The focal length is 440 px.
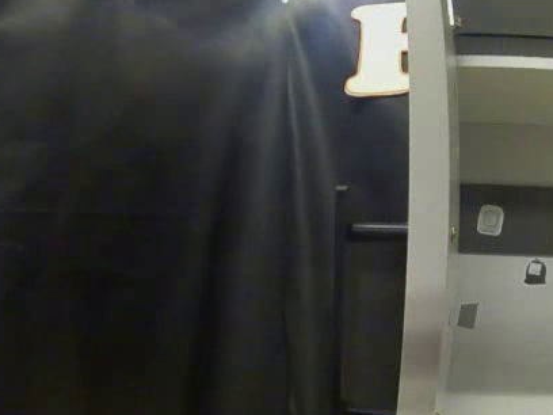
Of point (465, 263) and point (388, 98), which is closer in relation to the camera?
point (465, 263)

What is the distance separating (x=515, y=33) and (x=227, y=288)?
31.81 inches

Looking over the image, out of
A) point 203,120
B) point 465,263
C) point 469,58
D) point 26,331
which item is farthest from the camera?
point 203,120

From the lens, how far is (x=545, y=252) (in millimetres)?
557

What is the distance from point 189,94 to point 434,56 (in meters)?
0.70

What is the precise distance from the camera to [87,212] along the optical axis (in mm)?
565

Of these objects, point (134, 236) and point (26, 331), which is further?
point (134, 236)

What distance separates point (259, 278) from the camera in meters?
1.01

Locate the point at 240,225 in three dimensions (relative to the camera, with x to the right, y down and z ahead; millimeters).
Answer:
(-84, 47, 998)

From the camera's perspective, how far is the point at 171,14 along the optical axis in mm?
718

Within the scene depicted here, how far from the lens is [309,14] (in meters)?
1.14

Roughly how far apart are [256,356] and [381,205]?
507 millimetres

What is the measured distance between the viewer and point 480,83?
409 mm

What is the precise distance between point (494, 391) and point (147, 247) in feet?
1.93

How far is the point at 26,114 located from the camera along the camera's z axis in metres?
0.46

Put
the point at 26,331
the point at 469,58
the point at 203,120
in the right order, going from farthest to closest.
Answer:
the point at 203,120
the point at 26,331
the point at 469,58

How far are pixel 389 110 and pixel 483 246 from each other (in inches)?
20.91

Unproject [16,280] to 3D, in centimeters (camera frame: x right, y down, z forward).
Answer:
(-31.4, 8.8, 44.7)

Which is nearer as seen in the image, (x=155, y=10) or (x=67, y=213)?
(x=67, y=213)

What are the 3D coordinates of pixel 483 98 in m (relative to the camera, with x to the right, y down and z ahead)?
(0.240, -0.154, 0.461)

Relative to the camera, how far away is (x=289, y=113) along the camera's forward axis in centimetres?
112.6

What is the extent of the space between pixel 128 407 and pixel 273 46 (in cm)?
104.6

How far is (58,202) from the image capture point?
51.5 cm
